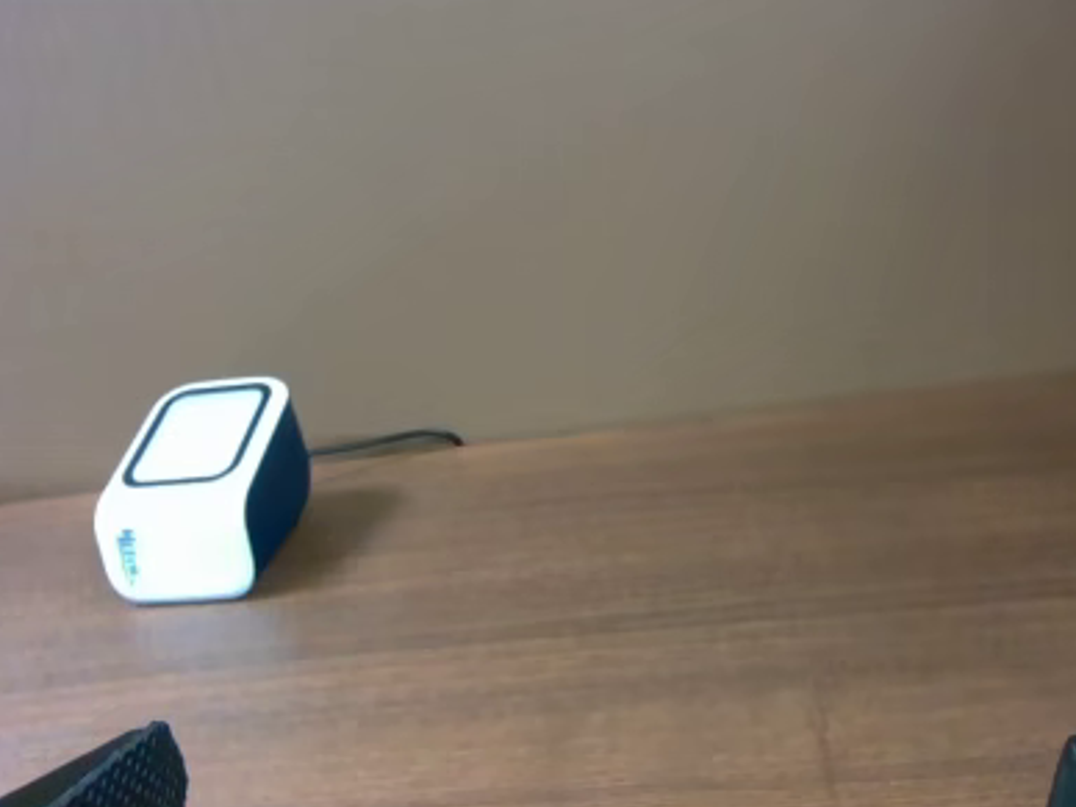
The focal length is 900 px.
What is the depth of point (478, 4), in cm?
52.5
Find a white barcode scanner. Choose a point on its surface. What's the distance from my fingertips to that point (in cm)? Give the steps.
Where the fingertips would meet: pixel (614, 776), depth ~ 9.5 cm
White barcode scanner: pixel (209, 489), depth ~ 48.2 cm
Ahead = object depth - fingertip depth = 48.2 - 9.5 = 38.7 cm
Right of the fingertips ~ -21.8 cm
Down from the fingertips ~ -1.1 cm
Total distance = sqrt(ahead**2 + right**2 + down**2) = sqrt(38.7**2 + (-21.8)**2 + (-1.1)**2) = 44.4 cm
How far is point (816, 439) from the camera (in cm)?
57.9
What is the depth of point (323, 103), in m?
0.550
